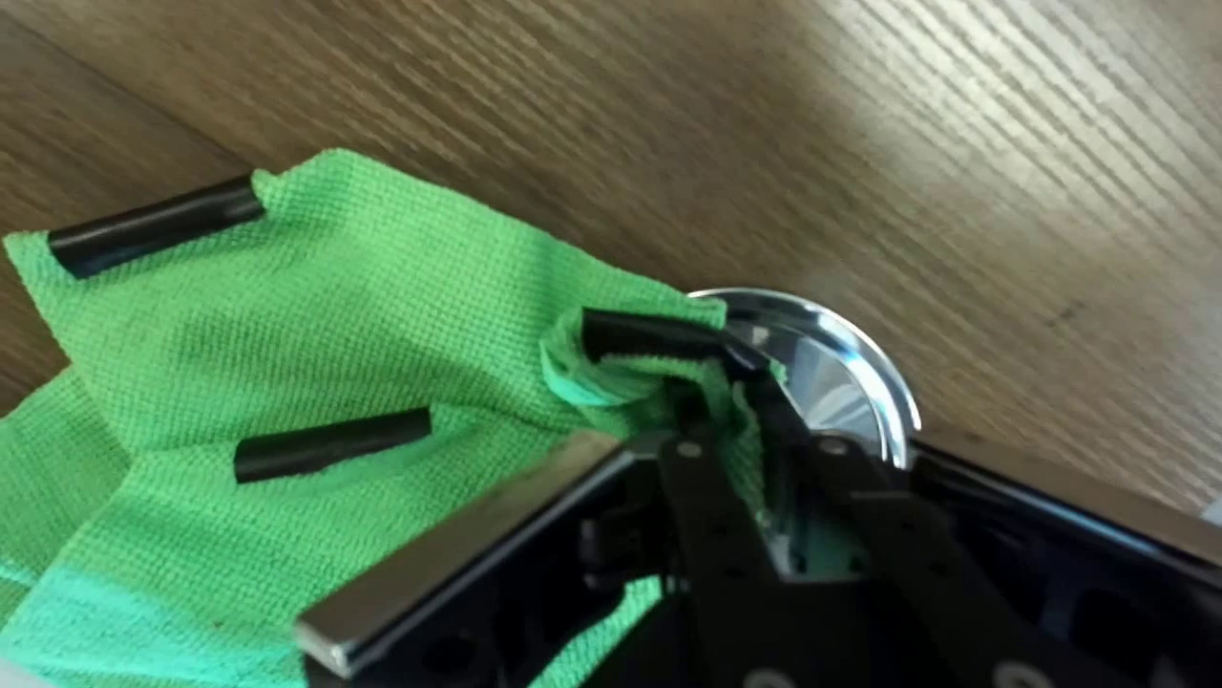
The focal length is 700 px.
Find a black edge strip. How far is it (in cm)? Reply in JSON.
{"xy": [95, 245], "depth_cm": 15.3}
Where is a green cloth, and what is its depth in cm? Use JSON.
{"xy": [379, 302], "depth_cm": 15.9}
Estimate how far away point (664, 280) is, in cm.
16.7
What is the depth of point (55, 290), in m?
0.157
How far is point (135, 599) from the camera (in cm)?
15.8
